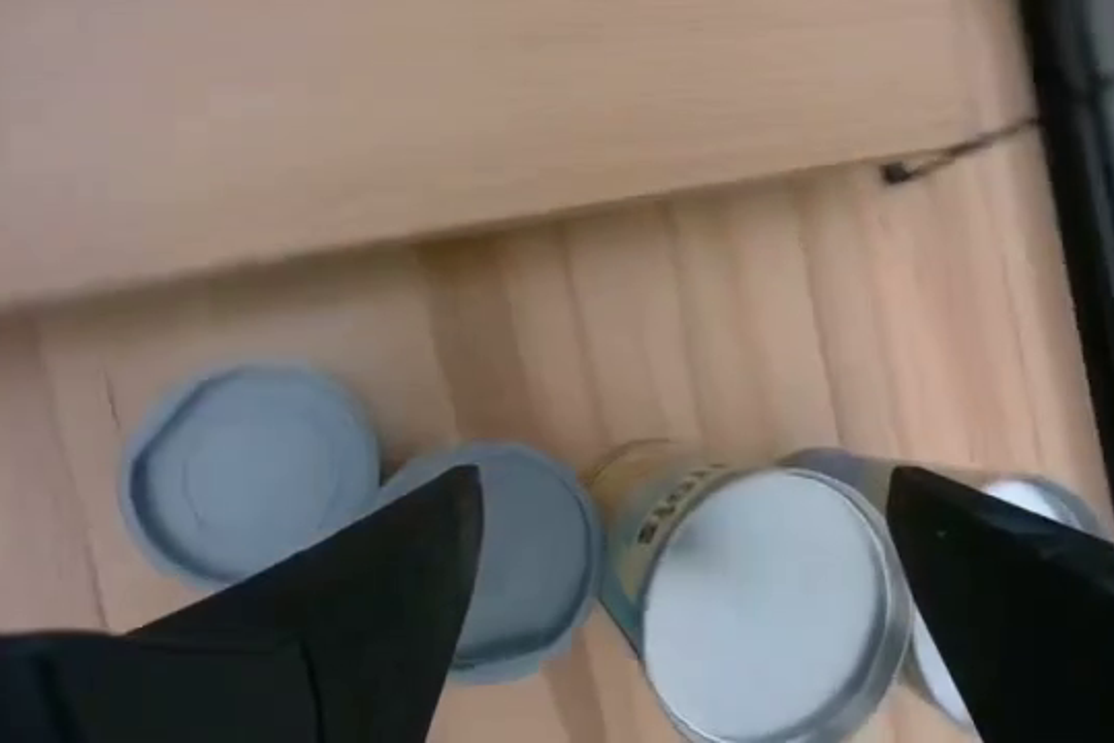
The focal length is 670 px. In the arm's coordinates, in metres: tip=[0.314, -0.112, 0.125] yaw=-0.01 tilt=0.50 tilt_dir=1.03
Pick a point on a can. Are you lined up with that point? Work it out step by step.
Can: pixel (772, 599)
Where the gripper would land: (563, 449)
Error right in the image ≈ 0.039 m
Error up in the image ≈ -0.034 m
Image right, in the arm's axes = (cos(yaw), sin(yaw)) = (cos(-0.01), sin(-0.01)) = (1.000, -0.010)
Image up, in the arm's axes = (-sin(yaw), cos(yaw)) = (0.010, 1.000)
Move = error right × image right + error up × image up = 0.039 × (1.000, -0.010) + (-0.034) × (0.010, 1.000) = (0.039, -0.034) m
New position = tip + move = (0.314, -0.112) + (0.039, -0.034) = (0.353, -0.146) m
Distance to move = √(0.039² + (-0.034)²) = 0.052 m
Lined up (within 0.02 m)? 0.052 ≥ 0.02, so no
